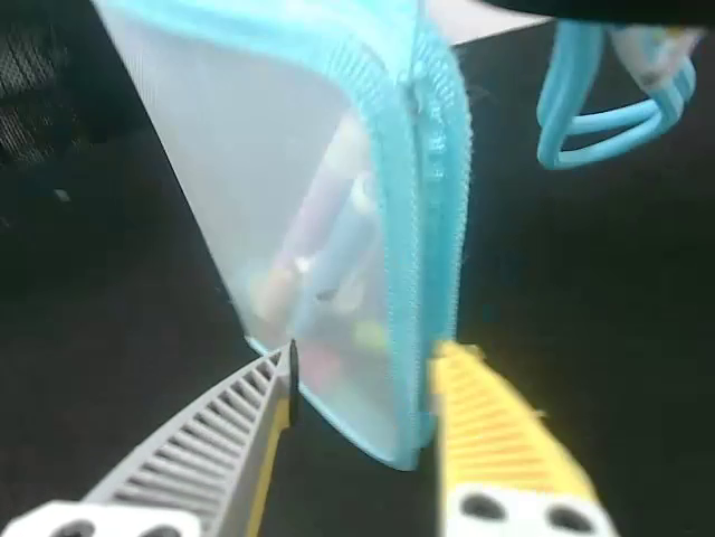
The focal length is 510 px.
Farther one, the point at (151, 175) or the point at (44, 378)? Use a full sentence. Between the point at (151, 175) and the point at (44, 378), the object deeper in the scene is the point at (151, 175).
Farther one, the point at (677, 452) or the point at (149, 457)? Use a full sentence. Between the point at (677, 452) and the point at (149, 457), the object deeper in the scene is the point at (677, 452).
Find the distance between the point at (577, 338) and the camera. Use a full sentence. By my estimate, the point at (577, 338) is 12.1 inches from the camera.
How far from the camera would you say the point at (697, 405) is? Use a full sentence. Seen from the camera, the point at (697, 405) lies at a depth of 10.9 inches.
